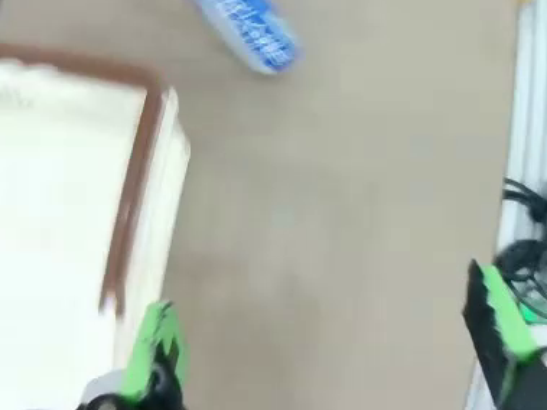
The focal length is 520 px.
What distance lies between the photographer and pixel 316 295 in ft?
1.668

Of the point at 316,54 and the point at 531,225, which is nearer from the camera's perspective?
the point at 316,54

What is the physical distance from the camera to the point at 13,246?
0.486m

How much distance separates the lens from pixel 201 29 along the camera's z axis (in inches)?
20.54

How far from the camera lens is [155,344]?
0.407 feet

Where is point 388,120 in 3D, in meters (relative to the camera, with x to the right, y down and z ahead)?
(0.120, -0.087, 0.531)

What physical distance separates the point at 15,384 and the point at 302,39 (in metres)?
0.470

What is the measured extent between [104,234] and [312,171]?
8.47 inches

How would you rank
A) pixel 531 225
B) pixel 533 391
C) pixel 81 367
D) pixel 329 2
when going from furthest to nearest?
pixel 531 225, pixel 329 2, pixel 81 367, pixel 533 391

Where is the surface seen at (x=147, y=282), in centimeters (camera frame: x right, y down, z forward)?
(-10.2, 6.4, 41.6)

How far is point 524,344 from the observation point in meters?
0.103

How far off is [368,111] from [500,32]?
19.9 cm

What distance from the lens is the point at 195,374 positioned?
491 millimetres

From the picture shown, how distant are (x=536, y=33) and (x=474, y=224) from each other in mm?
387

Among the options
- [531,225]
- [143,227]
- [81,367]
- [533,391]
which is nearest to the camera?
[533,391]

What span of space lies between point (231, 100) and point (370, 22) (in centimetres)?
17.6

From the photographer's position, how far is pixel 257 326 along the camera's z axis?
19.70 inches

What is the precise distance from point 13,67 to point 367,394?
0.434 meters

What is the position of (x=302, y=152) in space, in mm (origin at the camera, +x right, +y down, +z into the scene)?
(29, -52, 520)

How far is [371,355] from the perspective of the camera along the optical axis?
50.7cm

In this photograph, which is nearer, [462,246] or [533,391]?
[533,391]

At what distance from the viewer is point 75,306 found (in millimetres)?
486

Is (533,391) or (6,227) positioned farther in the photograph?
(6,227)
